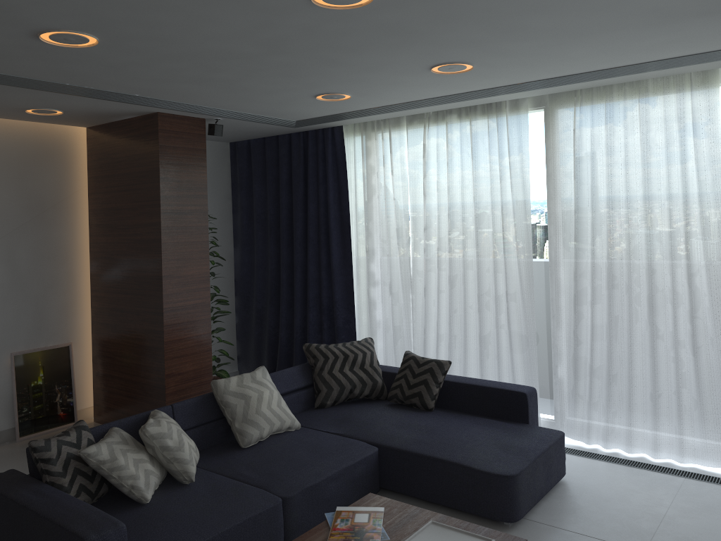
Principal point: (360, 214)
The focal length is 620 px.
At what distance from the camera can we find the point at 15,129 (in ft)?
16.6

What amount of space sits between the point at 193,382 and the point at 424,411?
1890mm

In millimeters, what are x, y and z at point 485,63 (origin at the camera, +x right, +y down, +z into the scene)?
(720, -874, 3581)

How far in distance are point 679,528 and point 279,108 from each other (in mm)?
3696

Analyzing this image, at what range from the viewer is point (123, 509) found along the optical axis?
9.73 ft

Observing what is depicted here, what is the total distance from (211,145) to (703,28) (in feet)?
15.5

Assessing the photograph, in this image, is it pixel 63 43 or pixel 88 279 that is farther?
pixel 88 279

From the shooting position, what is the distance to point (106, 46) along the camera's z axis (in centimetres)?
303

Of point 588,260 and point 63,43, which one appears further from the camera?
point 588,260

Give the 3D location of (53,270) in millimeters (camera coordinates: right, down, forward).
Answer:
(-2599, 467, 5271)

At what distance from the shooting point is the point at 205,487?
10.6 feet

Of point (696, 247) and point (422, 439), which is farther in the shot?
point (696, 247)

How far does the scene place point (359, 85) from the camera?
13.4 ft

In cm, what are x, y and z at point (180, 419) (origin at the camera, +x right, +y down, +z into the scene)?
(-107, 122, 371)

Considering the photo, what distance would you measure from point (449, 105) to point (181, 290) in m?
2.56

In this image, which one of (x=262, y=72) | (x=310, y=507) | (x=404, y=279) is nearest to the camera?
(x=310, y=507)

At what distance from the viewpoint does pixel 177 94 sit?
4.16m

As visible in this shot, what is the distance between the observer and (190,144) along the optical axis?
16.4 ft

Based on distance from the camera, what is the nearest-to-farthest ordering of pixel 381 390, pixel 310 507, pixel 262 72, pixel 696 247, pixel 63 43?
pixel 63 43 → pixel 310 507 → pixel 262 72 → pixel 696 247 → pixel 381 390

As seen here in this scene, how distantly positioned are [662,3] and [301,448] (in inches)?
118

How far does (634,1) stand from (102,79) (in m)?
2.89

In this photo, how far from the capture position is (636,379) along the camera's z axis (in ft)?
14.0

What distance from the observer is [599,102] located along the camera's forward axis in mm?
4415
